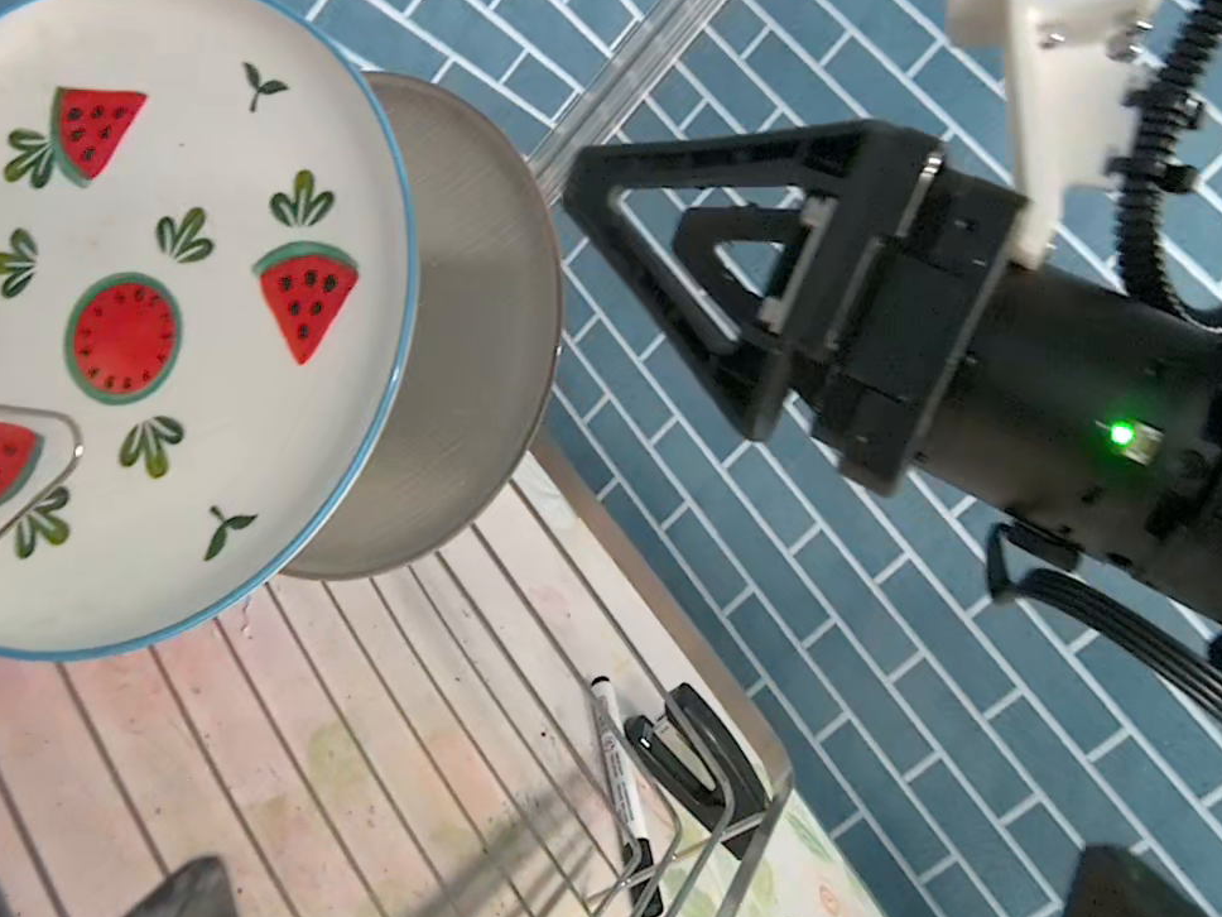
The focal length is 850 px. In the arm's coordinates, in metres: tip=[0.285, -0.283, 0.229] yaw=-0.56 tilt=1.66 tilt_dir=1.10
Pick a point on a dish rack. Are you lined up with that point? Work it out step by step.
Dish rack: pixel (357, 739)
Going straight down, the gripper lands: below the image
Gap right in the image ≈ 0.032 m
Gap up in the image ≈ 0.231 m
Image right, in the arm's axes = (cos(yaw), sin(yaw)) = (cos(-0.56), sin(-0.56)) = (0.847, -0.531)
Image up, in the arm's axes = (-sin(yaw), cos(yaw)) = (0.531, 0.847)
Move = gap right × image right + gap up × image up = 0.032 × (0.847, -0.531) + 0.231 × (0.531, 0.847) = (0.150, 0.179) m
Target = tip + move = (0.285, -0.283) + (0.150, 0.179) = (0.435, -0.104) m
Distance to move = √(0.150² + 0.179²) = 0.234 m
Lined up (within 0.02 m)? 0.234 ≥ 0.02, so no
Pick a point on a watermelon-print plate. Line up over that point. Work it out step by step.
Watermelon-print plate: pixel (121, 202)
Going straight down, the gripper lands: below the image
Gap right in the image ≈ -0.153 m
Gap up in the image ≈ 0.218 m
Image right, in the arm's axes = (cos(yaw), sin(yaw)) = (cos(-0.56), sin(-0.56)) = (0.847, -0.531)
Image up, in the arm's axes = (-sin(yaw), cos(yaw)) = (0.531, 0.847)
Move = gap right × image right + gap up × image up = -0.153 × (0.847, -0.531) + 0.218 × (0.531, 0.847) = (-0.014, 0.266) m
Target = tip + move = (0.285, -0.283) + (-0.014, 0.266) = (0.271, -0.017) m
Distance to move = √((-0.014)² + 0.266²) = 0.266 m
Lined up to begin with (within 0.02 m)? 0.266 ≥ 0.02, so no
